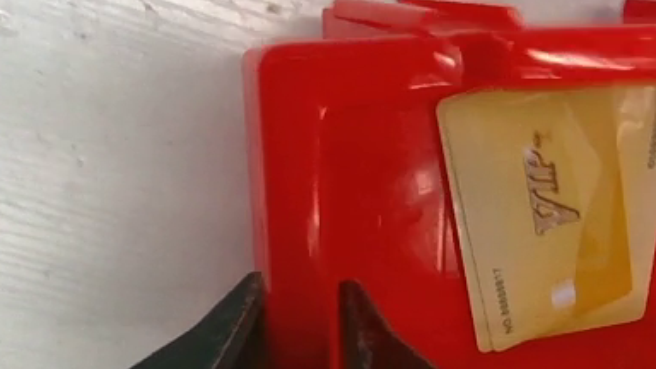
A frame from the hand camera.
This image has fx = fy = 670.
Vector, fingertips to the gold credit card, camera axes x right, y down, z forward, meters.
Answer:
[0.077, -0.030, 0.058]
